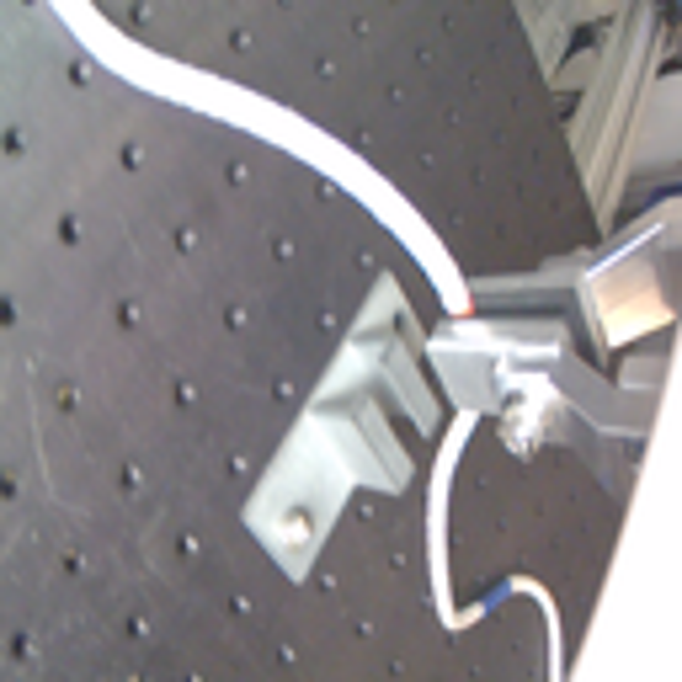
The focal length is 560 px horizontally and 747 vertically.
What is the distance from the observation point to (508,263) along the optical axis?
0.26 meters

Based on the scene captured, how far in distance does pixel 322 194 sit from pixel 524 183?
125 mm

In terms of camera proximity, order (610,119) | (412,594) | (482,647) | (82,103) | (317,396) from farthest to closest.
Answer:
(610,119) > (482,647) > (412,594) > (317,396) > (82,103)

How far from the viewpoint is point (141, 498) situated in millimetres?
151

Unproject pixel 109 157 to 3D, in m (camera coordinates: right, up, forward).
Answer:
(-0.064, 0.039, 0.147)

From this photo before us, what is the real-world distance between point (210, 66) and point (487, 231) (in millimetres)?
138

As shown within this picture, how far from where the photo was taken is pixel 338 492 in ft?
0.62

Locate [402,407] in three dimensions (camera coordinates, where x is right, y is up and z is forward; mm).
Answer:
(23, -18, 194)

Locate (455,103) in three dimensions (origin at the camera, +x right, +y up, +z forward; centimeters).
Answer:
(5.3, 7.8, 23.6)

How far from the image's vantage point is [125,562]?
0.15 meters

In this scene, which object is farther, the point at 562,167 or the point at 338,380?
the point at 562,167

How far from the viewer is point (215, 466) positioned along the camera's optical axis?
166mm

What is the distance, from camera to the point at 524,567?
263mm

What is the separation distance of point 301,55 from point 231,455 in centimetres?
10.5

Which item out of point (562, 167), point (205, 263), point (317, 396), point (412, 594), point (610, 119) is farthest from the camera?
point (610, 119)

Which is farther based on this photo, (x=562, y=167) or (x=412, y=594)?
(x=562, y=167)

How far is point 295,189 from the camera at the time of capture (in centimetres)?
18.5

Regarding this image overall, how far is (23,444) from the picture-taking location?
132mm

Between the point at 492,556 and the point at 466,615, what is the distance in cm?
2.8

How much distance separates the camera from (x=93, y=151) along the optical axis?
0.14 m

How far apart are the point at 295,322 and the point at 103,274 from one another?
6.4 centimetres

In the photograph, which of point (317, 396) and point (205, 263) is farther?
point (317, 396)

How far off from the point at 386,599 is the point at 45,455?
0.13 meters
